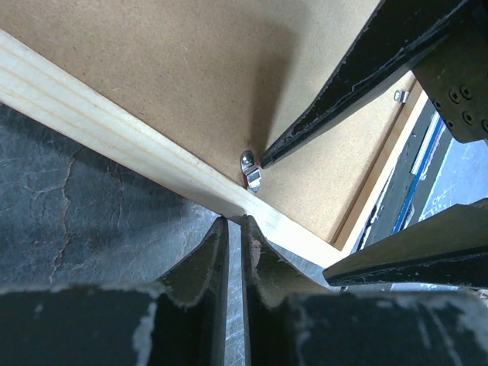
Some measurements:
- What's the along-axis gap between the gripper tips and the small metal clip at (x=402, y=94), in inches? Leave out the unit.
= 4.5
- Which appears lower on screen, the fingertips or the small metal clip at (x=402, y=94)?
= the fingertips
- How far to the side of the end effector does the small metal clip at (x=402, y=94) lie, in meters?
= right: 0.118
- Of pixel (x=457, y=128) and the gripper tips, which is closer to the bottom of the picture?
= the gripper tips
